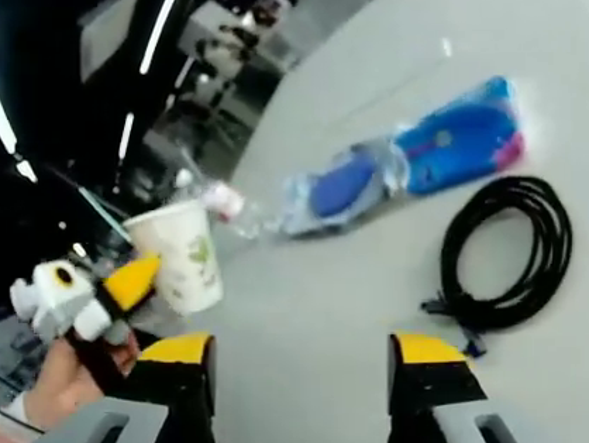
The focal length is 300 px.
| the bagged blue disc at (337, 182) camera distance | 38.4 cm |
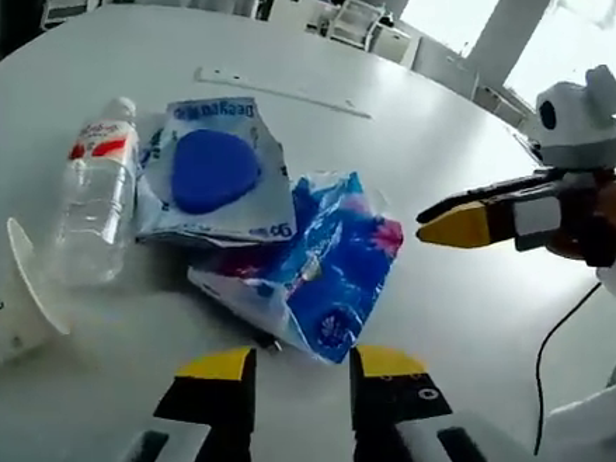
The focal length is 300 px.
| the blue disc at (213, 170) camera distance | 23.2 cm |
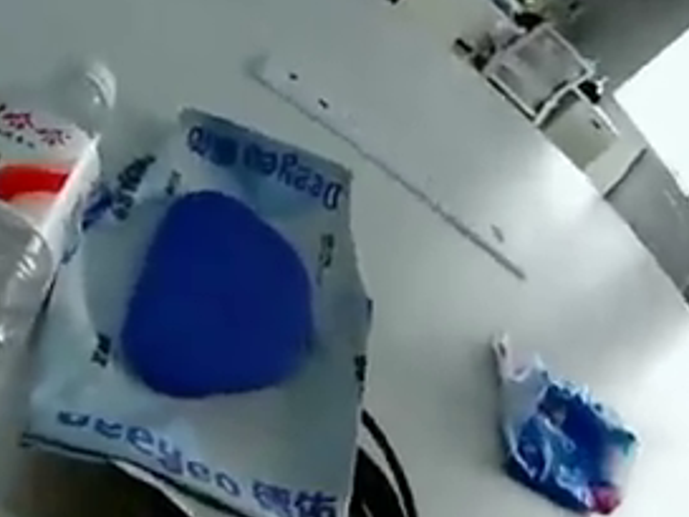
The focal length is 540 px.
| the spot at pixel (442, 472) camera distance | 24.8 cm |
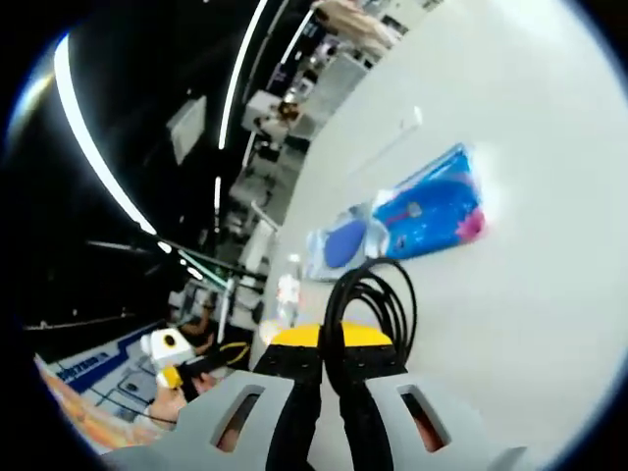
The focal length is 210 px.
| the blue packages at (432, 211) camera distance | 19.2 cm |
